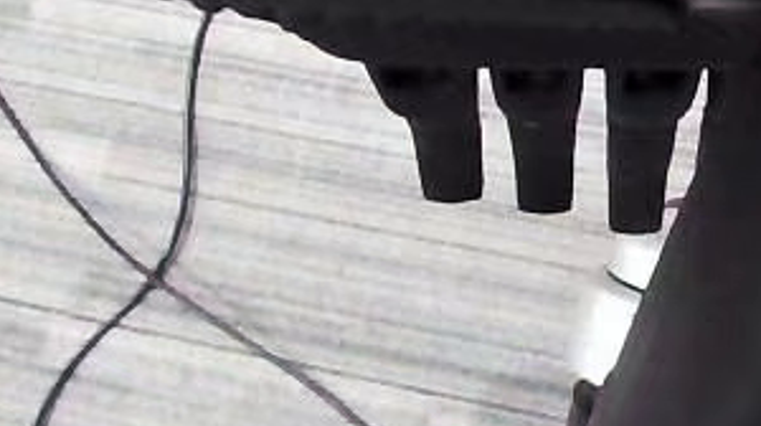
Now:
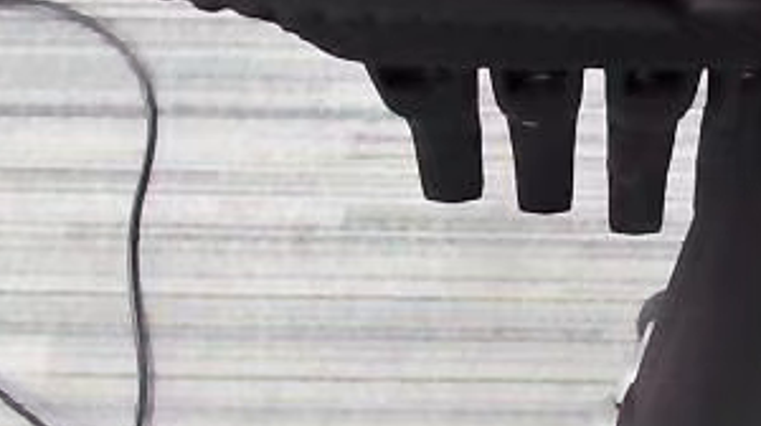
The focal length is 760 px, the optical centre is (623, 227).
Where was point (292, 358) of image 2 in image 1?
moved
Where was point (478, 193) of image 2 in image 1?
on the gripper
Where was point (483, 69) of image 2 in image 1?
on the gripper
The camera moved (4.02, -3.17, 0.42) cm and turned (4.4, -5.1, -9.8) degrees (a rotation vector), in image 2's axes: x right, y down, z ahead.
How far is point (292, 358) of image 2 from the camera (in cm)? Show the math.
Match in image 1: it moved, so can't triangulate
Estimated depth: about 6.5 cm
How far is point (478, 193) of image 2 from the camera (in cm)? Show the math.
Match in image 1: it moves with the camera, so can't triangulate
Estimated depth: about 7.3 cm
